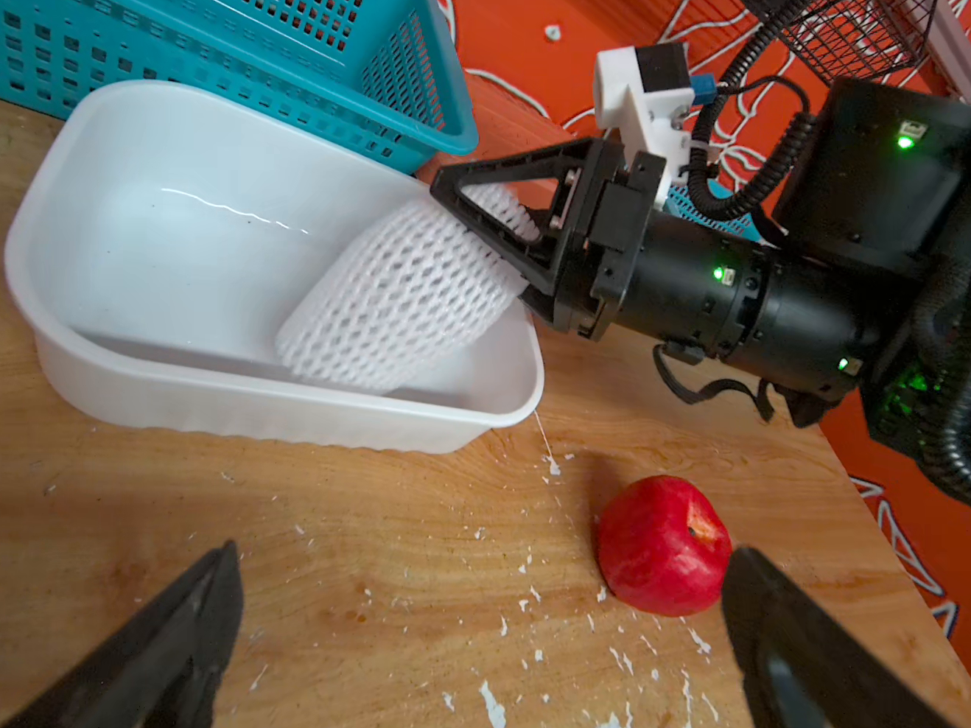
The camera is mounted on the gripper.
Are my finger tips less than 9 inches off from the shallow white plastic tub @ (260, 407)?
(1) No
(2) Yes
Answer: 2
